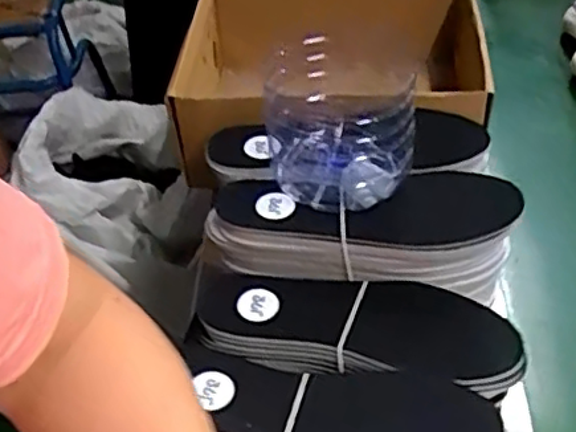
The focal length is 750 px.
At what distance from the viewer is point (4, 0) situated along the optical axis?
149.2 cm

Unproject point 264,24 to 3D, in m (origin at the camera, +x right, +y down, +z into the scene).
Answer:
(-0.024, -0.196, 0.766)

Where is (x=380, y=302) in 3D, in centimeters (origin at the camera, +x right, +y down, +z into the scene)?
(6.4, 6.0, 51.5)

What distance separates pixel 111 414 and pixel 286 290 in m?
0.21

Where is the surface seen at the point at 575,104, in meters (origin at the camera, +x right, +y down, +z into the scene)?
(0.314, -0.122, 0.811)

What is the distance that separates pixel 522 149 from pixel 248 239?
1.386 ft

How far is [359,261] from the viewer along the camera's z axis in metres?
0.51

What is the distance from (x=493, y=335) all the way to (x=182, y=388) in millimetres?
224

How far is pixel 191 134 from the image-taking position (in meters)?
0.62

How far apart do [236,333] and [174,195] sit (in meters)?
0.83

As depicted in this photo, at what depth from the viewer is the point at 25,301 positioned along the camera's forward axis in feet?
0.97

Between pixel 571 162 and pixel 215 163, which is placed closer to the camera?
pixel 215 163

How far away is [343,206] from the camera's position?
1.691 feet

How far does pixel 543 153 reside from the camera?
80.8cm

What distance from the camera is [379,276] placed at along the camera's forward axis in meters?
0.52

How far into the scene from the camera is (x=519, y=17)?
0.93 m

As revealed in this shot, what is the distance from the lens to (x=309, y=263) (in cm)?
52.4

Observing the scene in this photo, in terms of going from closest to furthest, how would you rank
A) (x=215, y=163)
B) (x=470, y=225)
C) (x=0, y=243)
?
1. (x=0, y=243)
2. (x=470, y=225)
3. (x=215, y=163)

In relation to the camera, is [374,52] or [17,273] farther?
[374,52]

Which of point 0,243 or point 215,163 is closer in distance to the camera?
point 0,243

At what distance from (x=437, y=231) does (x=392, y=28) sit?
310mm

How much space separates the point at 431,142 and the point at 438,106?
0.05m

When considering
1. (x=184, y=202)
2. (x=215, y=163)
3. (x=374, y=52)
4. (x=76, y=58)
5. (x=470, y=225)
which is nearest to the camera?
(x=470, y=225)
